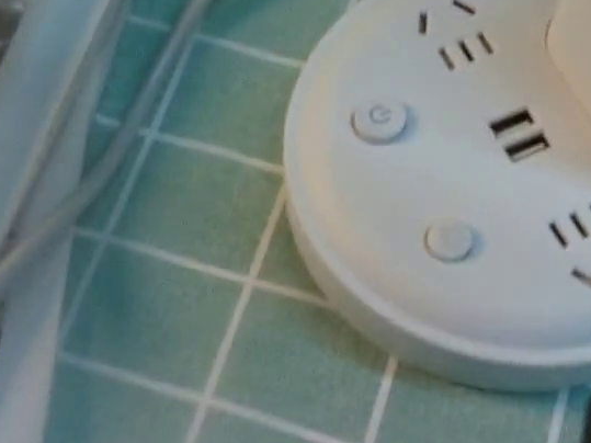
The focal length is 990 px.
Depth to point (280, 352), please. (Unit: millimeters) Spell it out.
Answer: two hundred eighty-nine millimetres
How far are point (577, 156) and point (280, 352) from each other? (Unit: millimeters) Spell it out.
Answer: one hundred millimetres
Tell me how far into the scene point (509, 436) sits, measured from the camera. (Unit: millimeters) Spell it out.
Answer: two hundred eighty millimetres
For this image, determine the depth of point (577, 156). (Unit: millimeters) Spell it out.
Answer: two hundred seventy-seven millimetres
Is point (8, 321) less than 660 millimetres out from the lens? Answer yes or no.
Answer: yes
